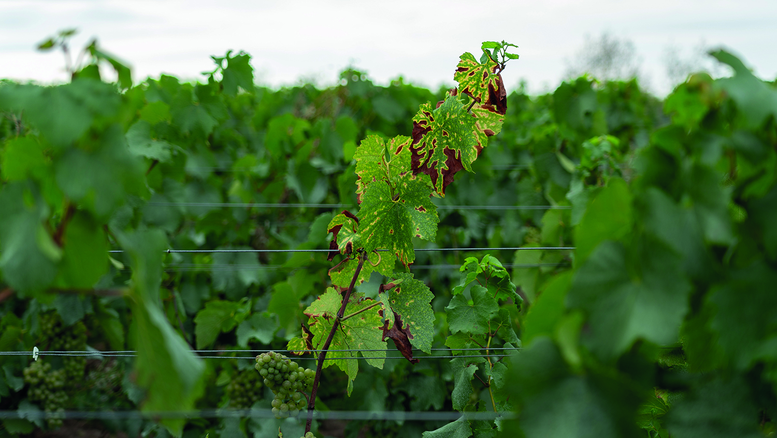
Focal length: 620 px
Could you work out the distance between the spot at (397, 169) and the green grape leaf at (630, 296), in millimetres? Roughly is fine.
The vector from the spot at (397, 169) to the green grape leaf at (630, 296) has a length of 485 millimetres.

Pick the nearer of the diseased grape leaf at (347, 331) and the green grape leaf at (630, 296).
Measured from the camera, the closer of the diseased grape leaf at (347, 331) and the green grape leaf at (630, 296) is the green grape leaf.

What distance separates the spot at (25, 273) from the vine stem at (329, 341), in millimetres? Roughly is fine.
Going straight from the spot at (25, 273) to the vine stem at (329, 341) covers 503 millimetres.

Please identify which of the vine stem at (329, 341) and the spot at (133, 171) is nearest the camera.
When the vine stem at (329, 341) and the spot at (133, 171) are compared by distance to the camera, the closer is the spot at (133, 171).

